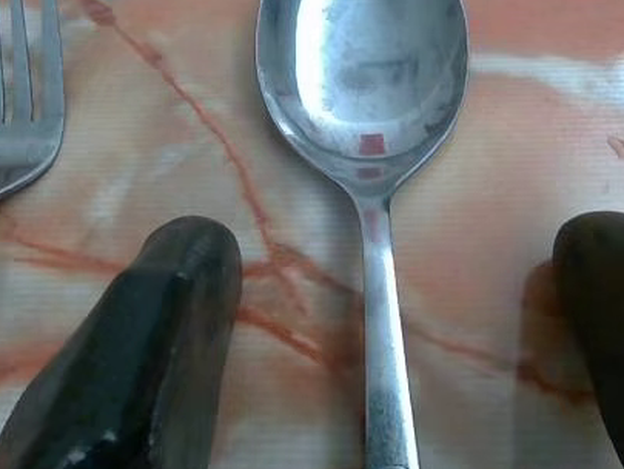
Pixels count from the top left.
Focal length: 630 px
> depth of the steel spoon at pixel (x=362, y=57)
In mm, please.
122 mm
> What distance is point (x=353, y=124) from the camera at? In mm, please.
118 mm
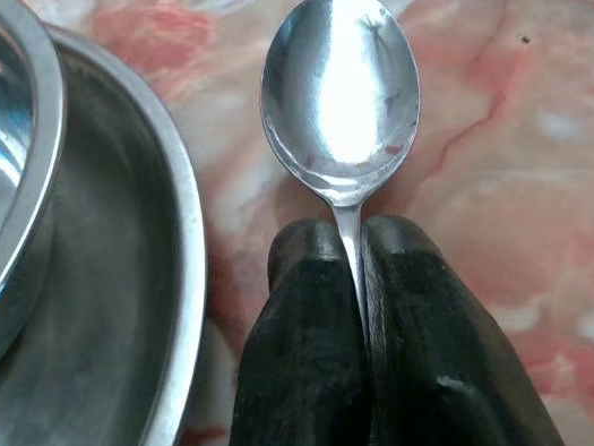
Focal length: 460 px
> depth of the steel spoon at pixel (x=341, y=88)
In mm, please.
124 mm
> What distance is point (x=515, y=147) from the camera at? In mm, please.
144 mm
